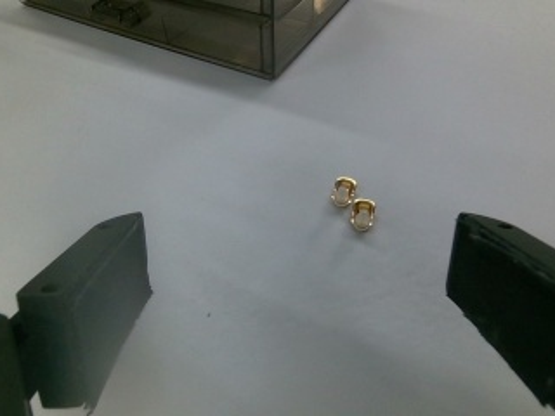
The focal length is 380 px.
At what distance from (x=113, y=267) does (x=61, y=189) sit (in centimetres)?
12.1

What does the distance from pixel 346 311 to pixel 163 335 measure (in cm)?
6.6

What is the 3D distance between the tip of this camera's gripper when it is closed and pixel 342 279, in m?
0.045

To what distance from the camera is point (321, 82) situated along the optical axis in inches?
8.71

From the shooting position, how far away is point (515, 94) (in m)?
0.211

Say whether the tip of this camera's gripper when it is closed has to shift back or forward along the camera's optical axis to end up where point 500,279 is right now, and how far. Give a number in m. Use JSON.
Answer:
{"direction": "back", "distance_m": 0.031}

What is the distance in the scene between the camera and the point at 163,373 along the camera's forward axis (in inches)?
4.95

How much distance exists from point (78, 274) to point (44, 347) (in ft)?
0.043

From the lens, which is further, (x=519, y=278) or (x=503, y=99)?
(x=503, y=99)

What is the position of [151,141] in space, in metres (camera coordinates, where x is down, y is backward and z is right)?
(-0.035, -0.194, -0.066)

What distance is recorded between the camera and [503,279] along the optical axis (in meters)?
0.080

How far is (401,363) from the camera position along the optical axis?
0.128 m

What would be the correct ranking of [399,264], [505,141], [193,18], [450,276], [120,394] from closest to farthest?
[450,276] < [120,394] < [399,264] < [505,141] < [193,18]

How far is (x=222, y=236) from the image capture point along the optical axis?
0.158 meters

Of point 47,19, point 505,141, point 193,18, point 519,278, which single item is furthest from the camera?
point 47,19

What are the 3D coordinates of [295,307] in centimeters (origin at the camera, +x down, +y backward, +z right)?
(3.7, -14.0, 0.7)

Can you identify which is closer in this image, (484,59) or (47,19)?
(484,59)

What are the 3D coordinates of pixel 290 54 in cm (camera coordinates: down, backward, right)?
(-9.2, -22.5, 0.7)

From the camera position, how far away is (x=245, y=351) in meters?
0.130

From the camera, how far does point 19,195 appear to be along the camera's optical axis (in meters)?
0.173

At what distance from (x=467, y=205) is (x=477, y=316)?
0.089 metres

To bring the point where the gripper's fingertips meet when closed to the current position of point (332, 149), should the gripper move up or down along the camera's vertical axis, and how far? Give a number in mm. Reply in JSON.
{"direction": "up", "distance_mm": 35}

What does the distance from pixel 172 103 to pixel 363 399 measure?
0.573 feet

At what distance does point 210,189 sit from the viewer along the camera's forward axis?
17.4cm

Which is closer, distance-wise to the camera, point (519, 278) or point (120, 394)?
point (519, 278)

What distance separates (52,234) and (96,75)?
11.9cm

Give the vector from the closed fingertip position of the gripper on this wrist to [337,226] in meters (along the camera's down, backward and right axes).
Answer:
(0.001, -0.048, 0.021)
